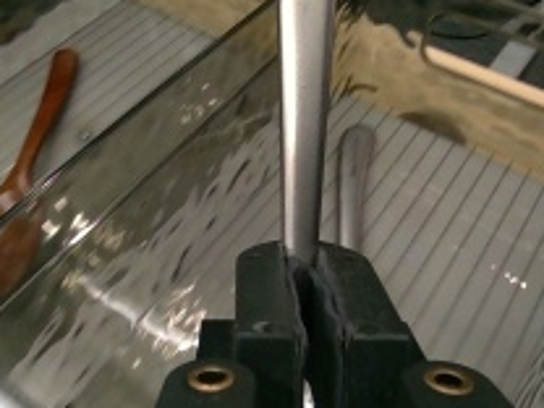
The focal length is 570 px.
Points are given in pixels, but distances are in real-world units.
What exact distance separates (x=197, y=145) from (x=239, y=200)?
62 mm

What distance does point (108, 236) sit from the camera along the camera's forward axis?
7.79 inches

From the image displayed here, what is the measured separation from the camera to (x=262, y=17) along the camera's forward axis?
0.268m

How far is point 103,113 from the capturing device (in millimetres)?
330

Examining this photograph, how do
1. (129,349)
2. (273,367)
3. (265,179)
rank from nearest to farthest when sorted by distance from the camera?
(273,367) < (129,349) < (265,179)

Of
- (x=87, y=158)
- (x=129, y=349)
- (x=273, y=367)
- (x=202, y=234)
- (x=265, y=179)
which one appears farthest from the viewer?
(x=265, y=179)

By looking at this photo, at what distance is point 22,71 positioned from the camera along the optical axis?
35.1 cm

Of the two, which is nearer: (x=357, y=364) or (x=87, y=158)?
(x=357, y=364)

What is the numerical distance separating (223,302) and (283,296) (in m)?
0.175

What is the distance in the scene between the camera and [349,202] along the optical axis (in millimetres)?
290

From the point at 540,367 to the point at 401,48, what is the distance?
0.177 meters

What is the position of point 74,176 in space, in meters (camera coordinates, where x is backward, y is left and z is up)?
(-0.210, 0.074, 0.010)

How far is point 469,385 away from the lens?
0.068 metres

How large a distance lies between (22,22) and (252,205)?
0.187m

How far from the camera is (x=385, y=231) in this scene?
0.921 feet

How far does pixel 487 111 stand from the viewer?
0.309 meters

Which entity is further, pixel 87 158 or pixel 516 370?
pixel 516 370

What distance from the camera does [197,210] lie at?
24.8cm

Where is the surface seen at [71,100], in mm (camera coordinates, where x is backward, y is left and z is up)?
(-335, 119, 61)

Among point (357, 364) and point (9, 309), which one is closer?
point (357, 364)

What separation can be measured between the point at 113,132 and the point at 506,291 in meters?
0.186

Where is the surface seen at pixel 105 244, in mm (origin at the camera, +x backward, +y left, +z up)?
(-198, 59, -14)

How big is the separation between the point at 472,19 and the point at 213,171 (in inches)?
5.86
